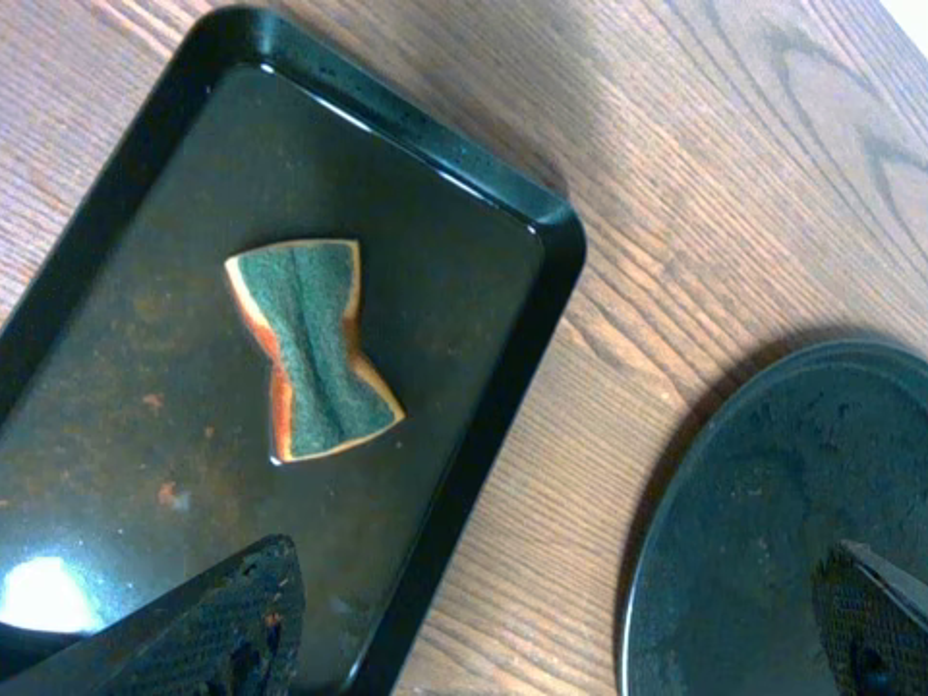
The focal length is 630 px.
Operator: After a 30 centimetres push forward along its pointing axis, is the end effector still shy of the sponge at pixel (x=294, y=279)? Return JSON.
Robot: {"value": false}
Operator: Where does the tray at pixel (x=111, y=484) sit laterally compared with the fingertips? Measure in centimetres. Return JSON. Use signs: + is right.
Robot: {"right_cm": -18.3}
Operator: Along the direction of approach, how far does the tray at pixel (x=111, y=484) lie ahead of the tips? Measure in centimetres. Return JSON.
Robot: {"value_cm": 13.3}
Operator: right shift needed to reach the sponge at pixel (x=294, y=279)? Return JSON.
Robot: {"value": false}
